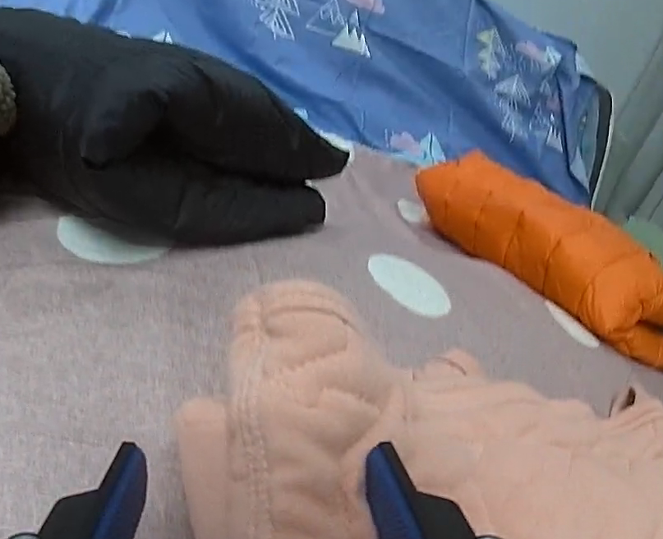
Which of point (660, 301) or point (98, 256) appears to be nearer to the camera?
point (98, 256)

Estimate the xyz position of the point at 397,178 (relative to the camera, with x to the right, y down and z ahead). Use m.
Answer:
(0.109, -0.148, 0.811)

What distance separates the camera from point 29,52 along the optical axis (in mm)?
222

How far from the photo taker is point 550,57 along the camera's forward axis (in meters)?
1.143

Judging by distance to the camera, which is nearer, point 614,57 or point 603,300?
point 603,300

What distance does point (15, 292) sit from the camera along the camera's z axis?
203mm

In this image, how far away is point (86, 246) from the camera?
0.821 feet

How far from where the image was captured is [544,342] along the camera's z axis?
0.402 meters

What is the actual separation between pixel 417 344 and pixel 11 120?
0.896 ft

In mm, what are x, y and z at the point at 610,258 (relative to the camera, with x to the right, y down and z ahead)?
(309, -20, 497)

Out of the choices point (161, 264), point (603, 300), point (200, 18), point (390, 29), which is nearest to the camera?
point (161, 264)

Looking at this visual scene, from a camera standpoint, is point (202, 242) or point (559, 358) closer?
point (202, 242)

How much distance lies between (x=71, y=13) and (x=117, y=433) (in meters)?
0.837

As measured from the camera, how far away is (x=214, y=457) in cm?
13.9

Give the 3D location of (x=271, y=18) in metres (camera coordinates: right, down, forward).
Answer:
(-0.101, -0.501, 0.909)

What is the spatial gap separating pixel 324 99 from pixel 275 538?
0.937 m

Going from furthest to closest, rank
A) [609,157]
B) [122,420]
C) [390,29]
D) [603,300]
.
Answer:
1. [609,157]
2. [390,29]
3. [603,300]
4. [122,420]

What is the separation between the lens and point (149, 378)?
7.94 inches

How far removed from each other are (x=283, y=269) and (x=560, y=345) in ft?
0.855

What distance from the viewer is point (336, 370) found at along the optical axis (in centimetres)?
14.6

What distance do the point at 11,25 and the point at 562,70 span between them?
130.2cm

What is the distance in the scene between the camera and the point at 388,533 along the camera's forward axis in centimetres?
10.0

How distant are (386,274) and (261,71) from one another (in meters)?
0.682
